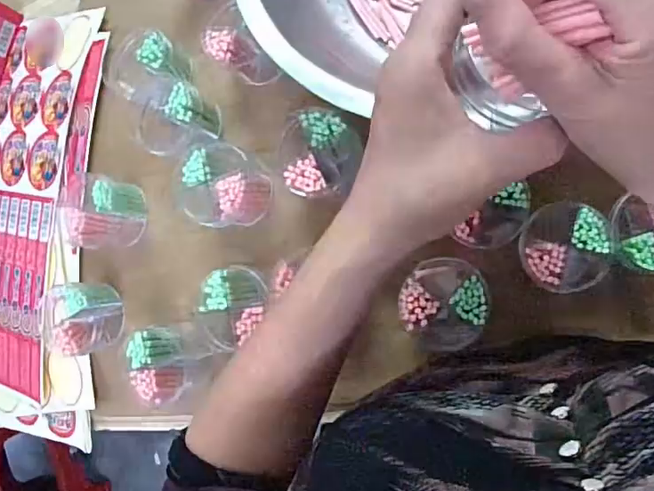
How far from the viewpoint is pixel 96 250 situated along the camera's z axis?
0.517m

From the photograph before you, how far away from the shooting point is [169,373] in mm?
426

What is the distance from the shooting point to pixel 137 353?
17.06 inches

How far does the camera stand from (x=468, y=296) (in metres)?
0.362

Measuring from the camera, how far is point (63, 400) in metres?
0.534

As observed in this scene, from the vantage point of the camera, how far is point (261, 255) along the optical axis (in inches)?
18.40

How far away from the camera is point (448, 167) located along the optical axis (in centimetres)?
21.7

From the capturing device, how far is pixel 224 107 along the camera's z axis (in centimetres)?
48.8

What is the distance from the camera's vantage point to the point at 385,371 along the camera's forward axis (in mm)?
426
